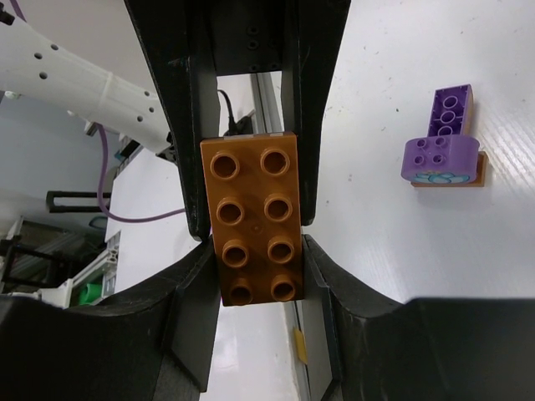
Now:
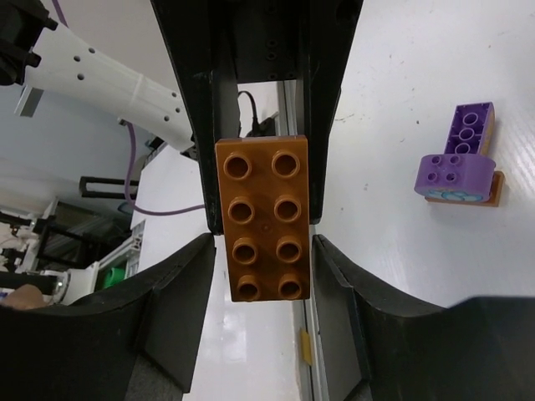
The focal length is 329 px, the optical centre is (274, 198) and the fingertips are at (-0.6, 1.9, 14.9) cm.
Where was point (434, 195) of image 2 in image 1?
[420, 180]
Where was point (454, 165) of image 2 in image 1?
[439, 147]
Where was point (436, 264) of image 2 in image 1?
[428, 249]
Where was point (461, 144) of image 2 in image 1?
[443, 127]
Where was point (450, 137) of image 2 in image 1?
[431, 121]
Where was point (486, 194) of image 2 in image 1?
[472, 173]
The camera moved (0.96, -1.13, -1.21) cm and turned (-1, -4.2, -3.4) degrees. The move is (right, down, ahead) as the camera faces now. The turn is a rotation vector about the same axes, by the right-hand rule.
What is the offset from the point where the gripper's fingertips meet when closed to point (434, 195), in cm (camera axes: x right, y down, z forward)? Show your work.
Same point in image 1: (420, 180)
Lens distortion: small
With the camera's turn undone = (420, 180) rotated by (1, 4.2, 3.4) degrees = (451, 183)
Parallax in x = 451 - 434 = 17 px
Pixels from centre = 451 - 274 = 177 px
Depth = (focal length · move right - pixels from centre · move ahead) / parallax = (329 · 0.96 - 177 · (-1.21)) / 17 = (315.84 - (-214.17)) / 17 = 530.01 / 17 = 31.2 cm
Right of the camera = (x - centre x) · depth / focal length = (434 - 274) · 31.2 / 329 = 15.2 cm
Down from the camera = (y - centre y) · depth / focal length = (195 - 198) · 31.2 / 329 = -0.3 cm
Offset = (right, down, depth) - fingertips = (15.2, -0.3, 31.2) - (-0.6, 1.9, 14.9) = (15.8, -2.2, 16.3) cm
Between the fingers? no
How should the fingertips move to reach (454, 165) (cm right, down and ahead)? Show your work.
Same point in image 1: (439, 147)
Lens distortion: small
With the camera's turn undone = (439, 147) rotated by (1, 4.2, 3.4) degrees = (474, 150)
Parallax in x = 474 - 454 = 20 px
Pixels from centre = 474 - 274 = 200 px
Depth = (focal length · move right - pixels from centre · move ahead) / parallax = (329 · 0.96 - 200 · (-1.21)) / 20 = (315.84 - (-242)) / 20 = 557.84 / 20 = 27.9 cm
Right of the camera = (x - centre x) · depth / focal length = (454 - 274) · 27.9 / 329 = 15.3 cm
Down from the camera = (y - centre y) · depth / focal length = (165 - 198) · 27.9 / 329 = -2.8 cm
Offset = (right, down, depth) - fingertips = (15.3, -2.8, 27.9) - (-0.6, 1.9, 14.9) = (15.9, -4.7, 13.0) cm
Between the fingers? no
